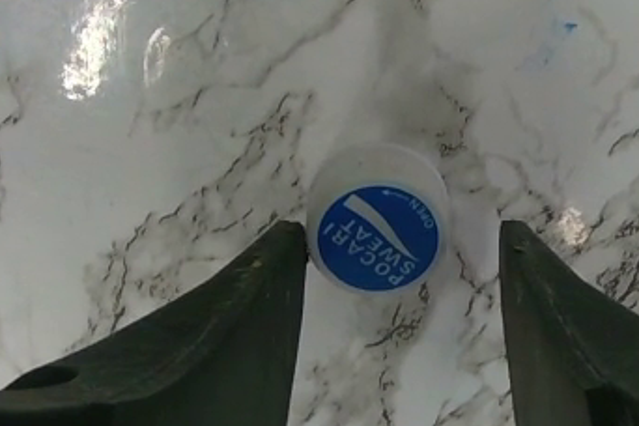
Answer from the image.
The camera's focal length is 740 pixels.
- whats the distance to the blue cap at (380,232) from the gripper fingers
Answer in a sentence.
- The blue cap at (380,232) sits 4 millimeters from the gripper's fingertips.
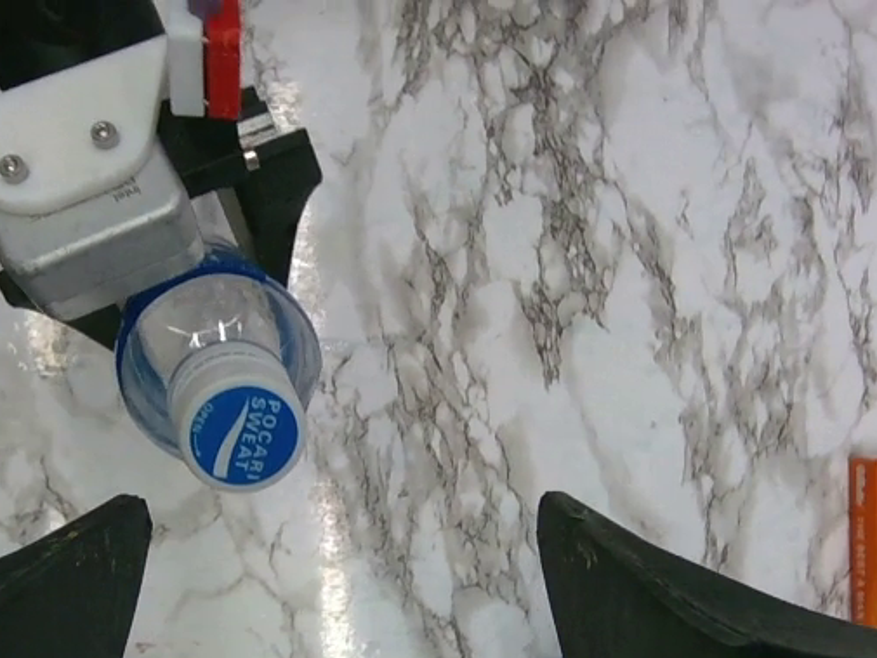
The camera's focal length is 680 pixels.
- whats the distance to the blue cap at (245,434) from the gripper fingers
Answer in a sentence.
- The blue cap at (245,434) sits 27 millimeters from the gripper's fingertips.
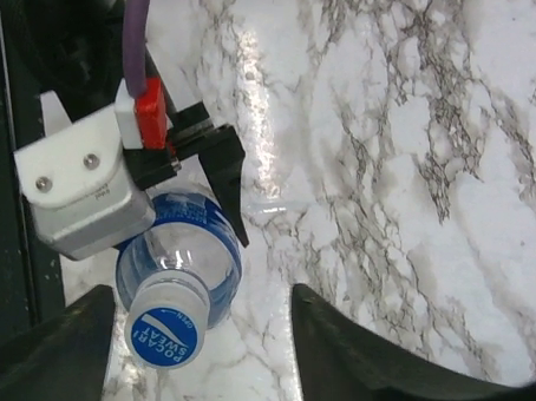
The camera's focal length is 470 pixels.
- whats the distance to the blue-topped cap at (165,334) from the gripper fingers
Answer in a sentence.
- The blue-topped cap at (165,334) sits 28 millimeters from the gripper's fingertips.
